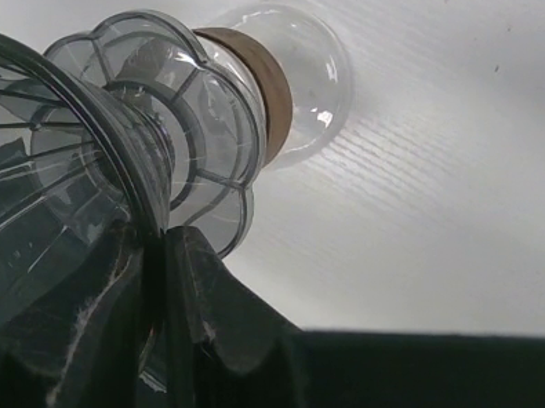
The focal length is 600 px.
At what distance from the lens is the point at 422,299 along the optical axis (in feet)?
1.127

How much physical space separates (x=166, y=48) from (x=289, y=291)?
212 mm

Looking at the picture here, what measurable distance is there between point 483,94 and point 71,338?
269 mm

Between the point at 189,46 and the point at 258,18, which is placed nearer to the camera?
the point at 189,46

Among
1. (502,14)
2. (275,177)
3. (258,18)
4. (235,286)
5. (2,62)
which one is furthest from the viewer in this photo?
(275,177)

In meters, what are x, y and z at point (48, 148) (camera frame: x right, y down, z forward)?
(-0.073, -0.018, 0.186)

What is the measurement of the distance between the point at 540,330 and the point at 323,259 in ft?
0.362

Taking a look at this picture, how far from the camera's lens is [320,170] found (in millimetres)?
338

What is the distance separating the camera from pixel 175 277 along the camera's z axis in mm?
103

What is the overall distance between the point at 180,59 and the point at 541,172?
7.70 inches

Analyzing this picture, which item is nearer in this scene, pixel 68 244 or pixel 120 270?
pixel 120 270

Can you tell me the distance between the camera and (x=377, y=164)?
328 millimetres

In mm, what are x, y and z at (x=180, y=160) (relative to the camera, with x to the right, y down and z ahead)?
(-29, -14, 185)

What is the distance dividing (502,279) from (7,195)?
247 mm

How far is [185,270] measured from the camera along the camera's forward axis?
105 mm

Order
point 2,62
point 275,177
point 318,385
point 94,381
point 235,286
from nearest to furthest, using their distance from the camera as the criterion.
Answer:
point 318,385
point 94,381
point 235,286
point 2,62
point 275,177

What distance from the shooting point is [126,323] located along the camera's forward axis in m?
0.096

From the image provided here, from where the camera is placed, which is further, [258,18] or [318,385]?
[258,18]

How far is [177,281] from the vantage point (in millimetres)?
102

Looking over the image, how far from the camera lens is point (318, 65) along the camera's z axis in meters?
0.321

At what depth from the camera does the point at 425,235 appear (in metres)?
0.331

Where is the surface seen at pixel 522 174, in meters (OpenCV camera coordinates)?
(0.116, -0.015, 0.307)

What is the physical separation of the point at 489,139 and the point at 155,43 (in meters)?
0.185
